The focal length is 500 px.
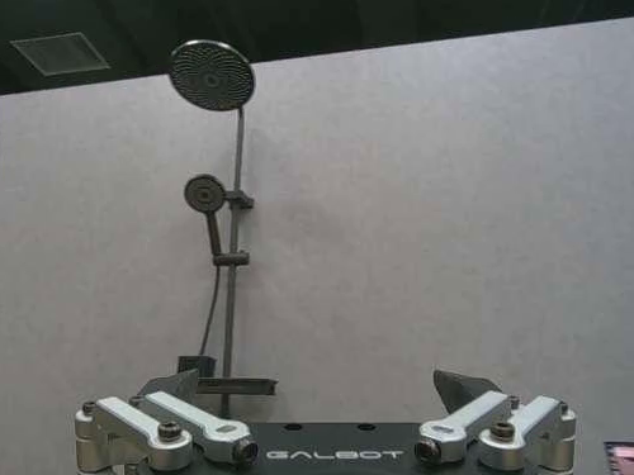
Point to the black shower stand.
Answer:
(226,199)

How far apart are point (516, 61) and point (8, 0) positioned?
3620mm

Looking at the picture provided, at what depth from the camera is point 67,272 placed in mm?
1576

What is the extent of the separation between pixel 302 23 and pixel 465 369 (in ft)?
12.104

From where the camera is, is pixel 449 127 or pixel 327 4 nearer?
pixel 449 127

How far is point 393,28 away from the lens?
142.00 inches

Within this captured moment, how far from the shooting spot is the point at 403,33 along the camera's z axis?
3.646 m

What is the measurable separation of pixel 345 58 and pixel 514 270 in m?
0.833

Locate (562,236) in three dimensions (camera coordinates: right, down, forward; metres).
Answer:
(0.658, -0.002, 1.360)

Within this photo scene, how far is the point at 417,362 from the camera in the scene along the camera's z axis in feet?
4.316

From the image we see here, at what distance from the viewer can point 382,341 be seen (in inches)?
53.08

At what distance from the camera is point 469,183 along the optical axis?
145.0cm

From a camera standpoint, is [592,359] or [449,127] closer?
[592,359]

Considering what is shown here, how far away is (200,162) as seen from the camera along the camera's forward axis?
1.619 metres

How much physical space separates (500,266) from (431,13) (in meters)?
3.432

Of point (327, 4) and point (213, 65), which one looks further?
point (327, 4)

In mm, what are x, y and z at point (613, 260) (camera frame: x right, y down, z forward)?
(770, 61, 1319)

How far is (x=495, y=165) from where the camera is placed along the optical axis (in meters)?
1.453
